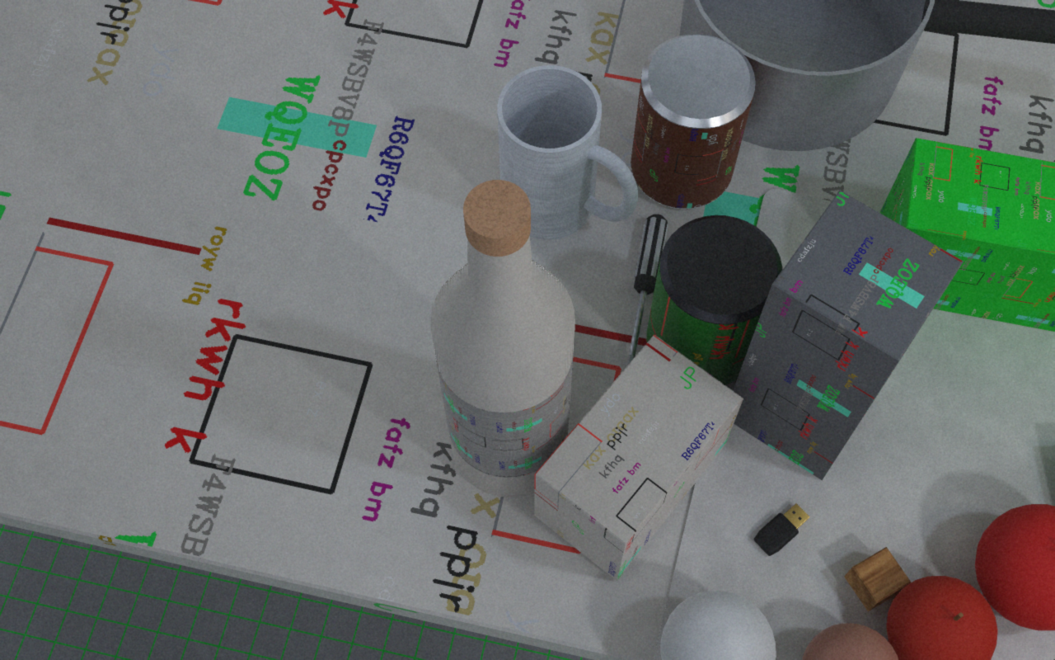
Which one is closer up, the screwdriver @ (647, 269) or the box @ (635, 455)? box
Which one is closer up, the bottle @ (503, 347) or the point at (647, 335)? bottle @ (503, 347)
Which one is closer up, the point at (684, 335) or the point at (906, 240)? point at (906, 240)
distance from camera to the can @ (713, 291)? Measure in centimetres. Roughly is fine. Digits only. 76
